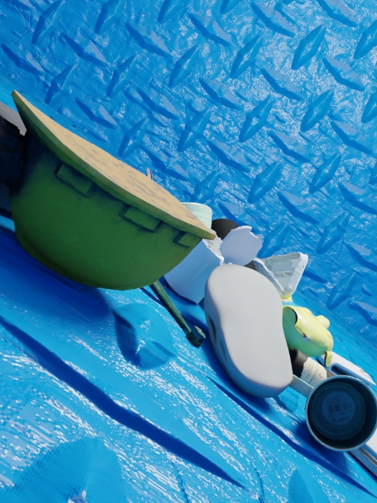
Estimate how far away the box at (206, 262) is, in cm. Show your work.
Edge pixels: (173, 290), (251, 228)
Real size across the view: about 15.4 cm
Size in the image = sqrt((251 - 173)^2 + (290 - 228)^2) = 100 px
Focal length: about 640 px
Distance from the camera = focal length * real size / size in the image = 640 * 15.4 / 100 = 98.6 cm
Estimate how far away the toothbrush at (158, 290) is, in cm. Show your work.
Edge pixels: (150, 285), (202, 344)
Real size across the view: about 10.4 cm
Size in the image = sqrt((202 - 150)^2 + (344 - 285)^2) = 79 px
Distance from the camera = focal length * real size / size in the image = 640 * 10.4 / 79 = 84.3 cm
